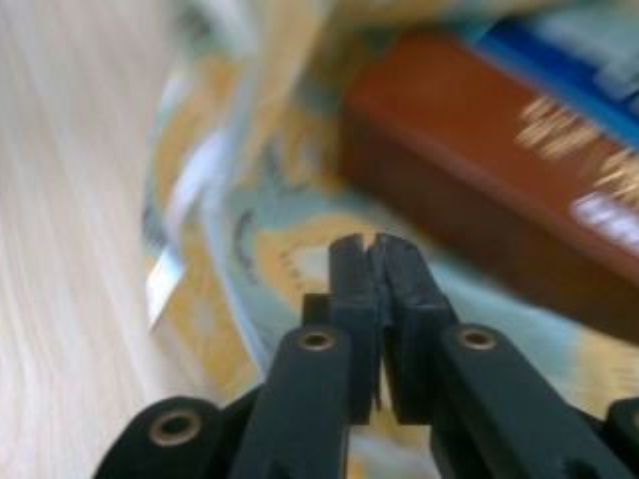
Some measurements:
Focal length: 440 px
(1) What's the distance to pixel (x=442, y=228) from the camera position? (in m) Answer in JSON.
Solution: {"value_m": 0.162}
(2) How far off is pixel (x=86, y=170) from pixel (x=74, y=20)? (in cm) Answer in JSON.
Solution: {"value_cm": 10.7}
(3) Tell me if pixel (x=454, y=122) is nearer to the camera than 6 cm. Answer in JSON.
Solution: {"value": false}
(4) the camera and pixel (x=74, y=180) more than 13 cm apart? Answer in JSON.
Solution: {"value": true}
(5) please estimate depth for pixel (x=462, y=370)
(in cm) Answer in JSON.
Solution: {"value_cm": 6.0}
